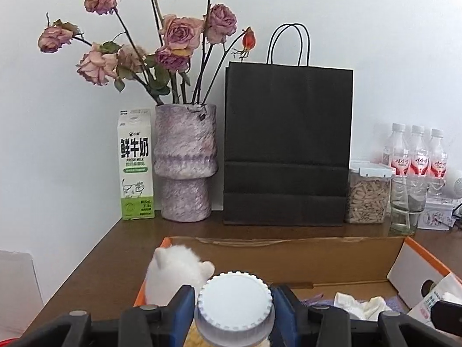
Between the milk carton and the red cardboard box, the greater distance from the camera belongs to the milk carton.
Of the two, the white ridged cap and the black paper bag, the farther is the black paper bag.
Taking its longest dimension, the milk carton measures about 23.7 cm.
